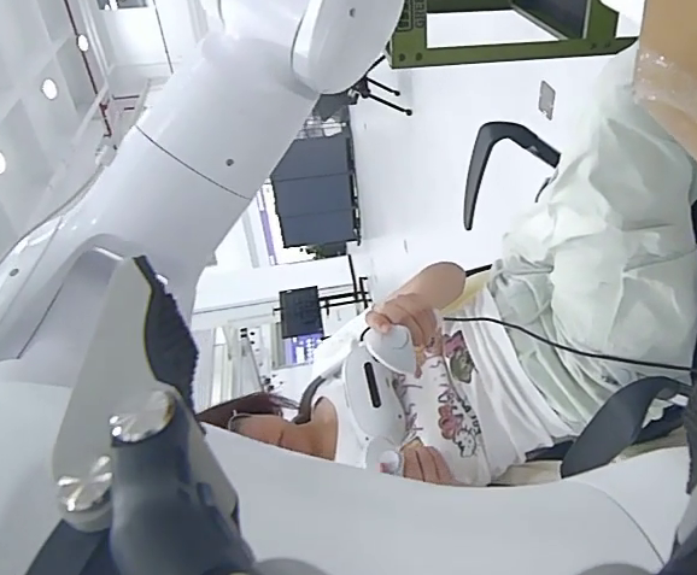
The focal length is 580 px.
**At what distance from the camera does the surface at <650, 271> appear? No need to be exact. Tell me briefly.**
0.58 meters, roughly.

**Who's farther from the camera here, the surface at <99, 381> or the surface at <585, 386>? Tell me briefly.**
The surface at <585, 386> sits farther back.

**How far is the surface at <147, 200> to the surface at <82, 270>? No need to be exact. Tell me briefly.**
Somewhere around 0.06 meters.

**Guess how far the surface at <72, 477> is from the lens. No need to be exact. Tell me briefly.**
About 0.09 meters from the camera.

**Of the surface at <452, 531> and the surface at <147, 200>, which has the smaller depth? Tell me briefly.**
the surface at <452, 531>

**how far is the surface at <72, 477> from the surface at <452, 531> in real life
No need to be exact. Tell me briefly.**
Best guess: 0.24 meters.

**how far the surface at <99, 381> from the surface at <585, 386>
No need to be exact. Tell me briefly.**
Close to 0.71 meters.

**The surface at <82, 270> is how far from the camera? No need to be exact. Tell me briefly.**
The surface at <82, 270> sits about 0.40 meters away.

